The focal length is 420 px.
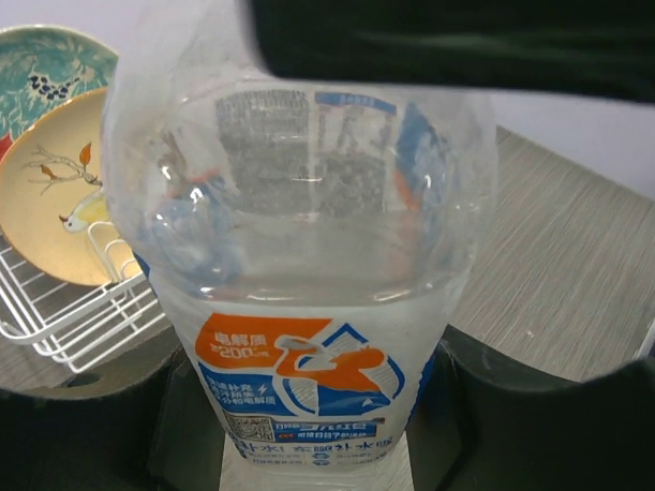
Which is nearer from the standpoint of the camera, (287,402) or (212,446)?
(287,402)

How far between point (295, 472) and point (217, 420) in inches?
0.93

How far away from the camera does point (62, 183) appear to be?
373 mm

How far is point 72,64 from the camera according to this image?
0.44 meters

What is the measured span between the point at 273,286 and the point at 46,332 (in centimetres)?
31.9

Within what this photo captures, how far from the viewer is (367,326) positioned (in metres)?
0.07

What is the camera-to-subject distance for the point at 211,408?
10.2cm

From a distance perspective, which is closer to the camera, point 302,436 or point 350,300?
point 350,300

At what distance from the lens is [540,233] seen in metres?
0.57

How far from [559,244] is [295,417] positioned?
565 mm

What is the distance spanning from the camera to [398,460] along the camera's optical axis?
0.37 m

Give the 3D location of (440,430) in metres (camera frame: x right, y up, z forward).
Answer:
(0.023, -0.038, 0.086)

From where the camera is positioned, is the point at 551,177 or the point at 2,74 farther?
the point at 551,177

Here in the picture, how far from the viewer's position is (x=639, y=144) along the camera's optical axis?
24.94 inches

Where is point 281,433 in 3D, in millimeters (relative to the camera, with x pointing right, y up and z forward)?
(-10, -41, 90)

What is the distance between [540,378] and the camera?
0.07m

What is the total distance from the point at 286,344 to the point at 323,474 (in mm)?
55

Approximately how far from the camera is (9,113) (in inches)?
16.56

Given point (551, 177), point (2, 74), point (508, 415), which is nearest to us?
point (508, 415)

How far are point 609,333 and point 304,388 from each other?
1.673 feet

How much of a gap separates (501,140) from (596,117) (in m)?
0.14

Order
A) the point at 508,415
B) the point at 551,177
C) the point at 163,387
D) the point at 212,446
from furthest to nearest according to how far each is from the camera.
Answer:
1. the point at 551,177
2. the point at 212,446
3. the point at 163,387
4. the point at 508,415

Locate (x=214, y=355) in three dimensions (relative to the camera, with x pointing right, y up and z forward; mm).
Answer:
(-20, -19, 74)
